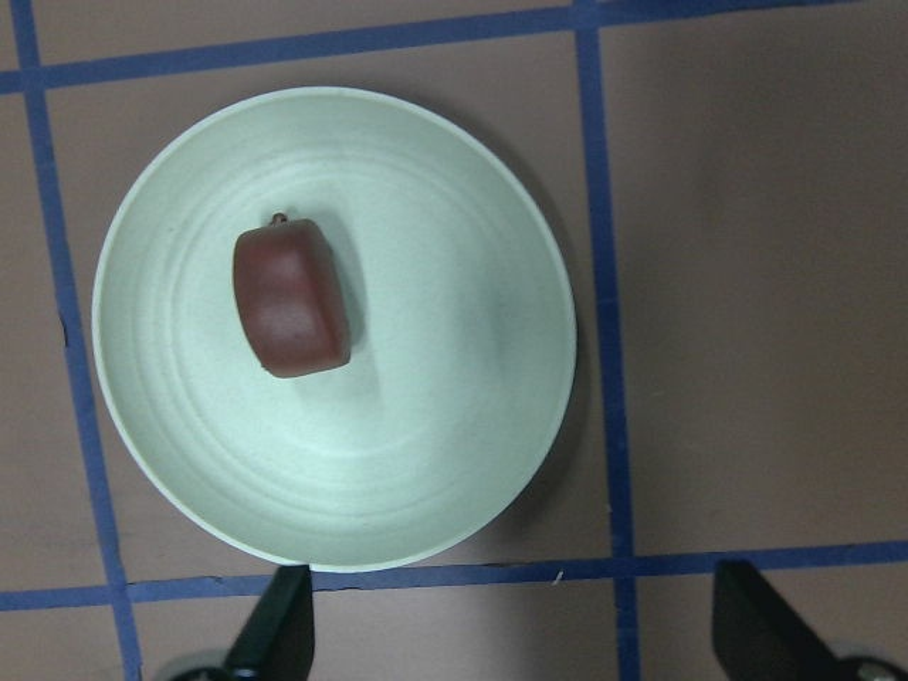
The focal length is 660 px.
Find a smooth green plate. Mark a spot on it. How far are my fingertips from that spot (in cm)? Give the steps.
Where the fingertips would meet: pixel (508, 578), depth ≈ 16.0 cm
Smooth green plate: pixel (366, 464), depth ≈ 29.7 cm
Forward = object depth - fingertip depth = 29.7 - 16.0 = 13.7 cm
Right of the fingertips ≈ -5.4 cm
Down from the fingertips ≈ -0.2 cm
Straight-line distance = √(forward² + right² + down²) = √(13.7² + (-5.4)² + (-0.2)²) = 14.7 cm
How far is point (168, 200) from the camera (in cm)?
27.3
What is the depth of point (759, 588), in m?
0.130
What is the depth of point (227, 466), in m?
0.297
